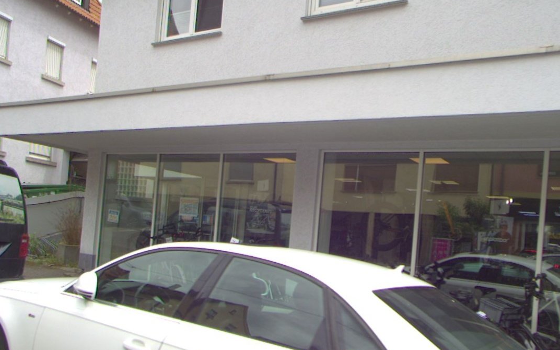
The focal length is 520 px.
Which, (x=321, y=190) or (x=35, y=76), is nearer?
(x=321, y=190)

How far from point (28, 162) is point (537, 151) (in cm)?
1787

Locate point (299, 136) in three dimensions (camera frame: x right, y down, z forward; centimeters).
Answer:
(26, -48, 686)

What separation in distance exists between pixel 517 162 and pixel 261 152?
4.14 meters

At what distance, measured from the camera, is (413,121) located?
5.15 metres

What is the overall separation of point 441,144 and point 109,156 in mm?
6380

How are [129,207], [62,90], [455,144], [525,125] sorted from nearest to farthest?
[525,125] < [455,144] < [129,207] < [62,90]

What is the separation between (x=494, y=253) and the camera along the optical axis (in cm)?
604

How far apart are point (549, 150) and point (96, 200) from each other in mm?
7767

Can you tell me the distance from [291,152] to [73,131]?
11.0ft

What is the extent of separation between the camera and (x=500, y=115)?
460cm

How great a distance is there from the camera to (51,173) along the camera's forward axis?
2008 centimetres

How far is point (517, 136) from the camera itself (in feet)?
18.5

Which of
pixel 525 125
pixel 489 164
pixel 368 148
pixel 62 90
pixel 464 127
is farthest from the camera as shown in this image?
pixel 62 90

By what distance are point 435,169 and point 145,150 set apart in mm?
5403

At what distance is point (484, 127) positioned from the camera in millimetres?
5392

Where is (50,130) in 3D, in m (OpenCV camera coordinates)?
(-3.63, -0.67, 8.41)

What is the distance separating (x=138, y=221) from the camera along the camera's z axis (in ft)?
52.5

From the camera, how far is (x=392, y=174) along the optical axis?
11.3 m

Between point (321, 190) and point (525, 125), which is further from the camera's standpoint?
point (321, 190)

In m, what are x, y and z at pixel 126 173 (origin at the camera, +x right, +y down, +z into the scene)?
(-5.35, -0.04, 18.31)

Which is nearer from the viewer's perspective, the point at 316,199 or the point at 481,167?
the point at 316,199

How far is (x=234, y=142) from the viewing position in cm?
783
